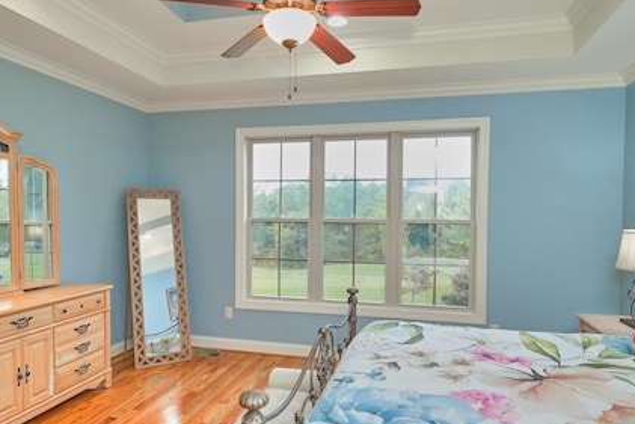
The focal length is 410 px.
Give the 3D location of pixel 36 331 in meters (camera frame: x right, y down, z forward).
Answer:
(-1.89, 0.80, 2.71)

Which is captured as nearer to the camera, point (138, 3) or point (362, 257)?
point (138, 3)

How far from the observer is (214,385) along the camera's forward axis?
3.40 metres

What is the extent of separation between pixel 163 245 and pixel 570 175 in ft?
12.8

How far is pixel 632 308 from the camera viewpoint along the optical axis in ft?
10.3

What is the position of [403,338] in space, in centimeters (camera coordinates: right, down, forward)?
(49, 72, 230)

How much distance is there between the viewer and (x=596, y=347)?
7.11 feet

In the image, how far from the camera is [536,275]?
366 cm

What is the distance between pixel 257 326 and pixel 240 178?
1557 millimetres

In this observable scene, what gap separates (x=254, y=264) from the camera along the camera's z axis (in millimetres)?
4390

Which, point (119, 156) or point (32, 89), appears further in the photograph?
point (119, 156)

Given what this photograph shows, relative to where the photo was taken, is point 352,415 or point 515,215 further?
point 515,215

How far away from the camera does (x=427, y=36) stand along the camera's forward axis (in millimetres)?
3318

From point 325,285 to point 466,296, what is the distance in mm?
1373

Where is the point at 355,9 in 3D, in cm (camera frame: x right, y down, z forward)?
(18, -94, 195)

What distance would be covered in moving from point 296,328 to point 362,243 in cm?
110

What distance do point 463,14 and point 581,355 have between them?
2.40 meters

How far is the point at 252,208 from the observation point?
4.40 m

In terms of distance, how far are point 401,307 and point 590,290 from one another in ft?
5.31

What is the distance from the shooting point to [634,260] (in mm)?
2747

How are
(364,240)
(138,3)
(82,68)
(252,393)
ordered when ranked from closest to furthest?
(252,393) → (138,3) → (82,68) → (364,240)

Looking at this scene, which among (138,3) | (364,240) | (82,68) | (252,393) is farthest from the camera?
(364,240)

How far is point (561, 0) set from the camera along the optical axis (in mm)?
2841
